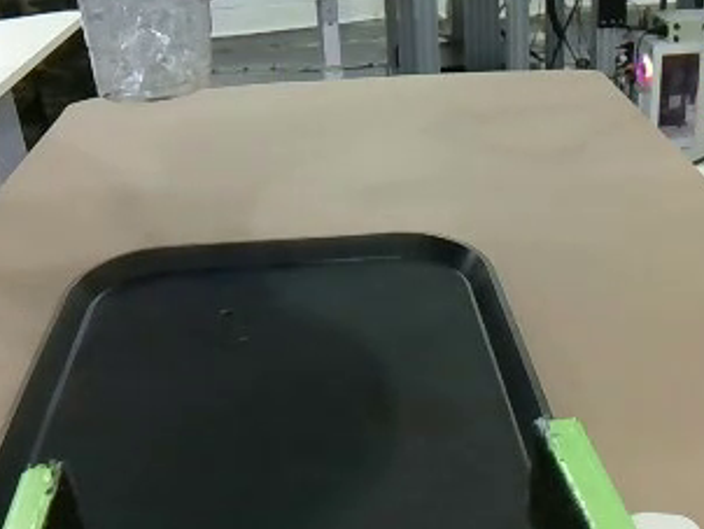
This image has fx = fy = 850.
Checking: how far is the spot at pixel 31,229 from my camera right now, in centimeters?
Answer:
The spot at pixel 31,229 lies at roughly 62.1 cm from the camera.
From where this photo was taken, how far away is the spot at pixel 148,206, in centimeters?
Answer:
The spot at pixel 148,206 has a depth from the camera of 64.8 cm.
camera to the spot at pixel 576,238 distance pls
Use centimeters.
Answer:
The distance from the camera to the spot at pixel 576,238 is 57.0 cm.
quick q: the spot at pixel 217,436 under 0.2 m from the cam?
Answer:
No.
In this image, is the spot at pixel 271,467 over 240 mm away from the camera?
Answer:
Yes.
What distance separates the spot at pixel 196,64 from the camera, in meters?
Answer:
Along the camera's viewing axis, the spot at pixel 196,64 is 0.370 m out.
